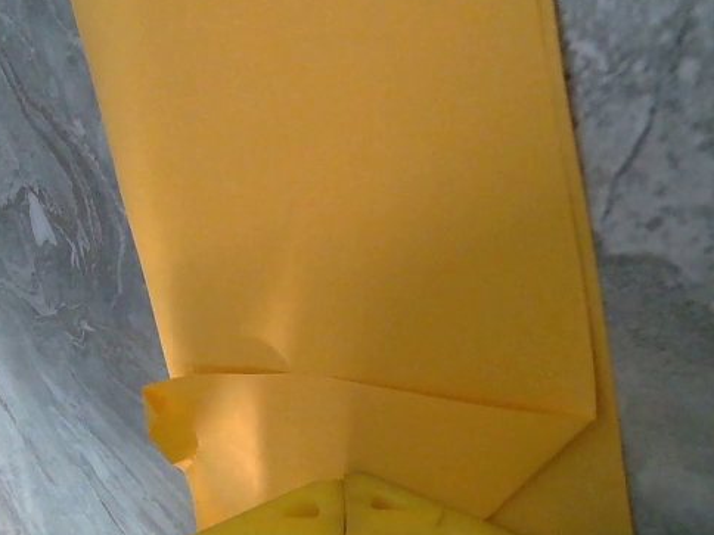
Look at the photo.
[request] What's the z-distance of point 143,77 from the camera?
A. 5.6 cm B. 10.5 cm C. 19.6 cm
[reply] B.
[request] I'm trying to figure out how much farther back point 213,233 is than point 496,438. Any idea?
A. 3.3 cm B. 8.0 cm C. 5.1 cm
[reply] A.
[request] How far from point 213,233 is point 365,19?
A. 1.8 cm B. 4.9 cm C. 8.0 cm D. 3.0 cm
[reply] B.
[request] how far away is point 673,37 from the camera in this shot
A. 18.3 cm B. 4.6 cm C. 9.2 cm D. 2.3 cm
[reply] B.
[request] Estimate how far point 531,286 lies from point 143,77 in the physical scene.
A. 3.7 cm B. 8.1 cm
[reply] B.
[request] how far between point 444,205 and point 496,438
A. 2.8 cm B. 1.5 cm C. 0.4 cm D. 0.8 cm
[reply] A.
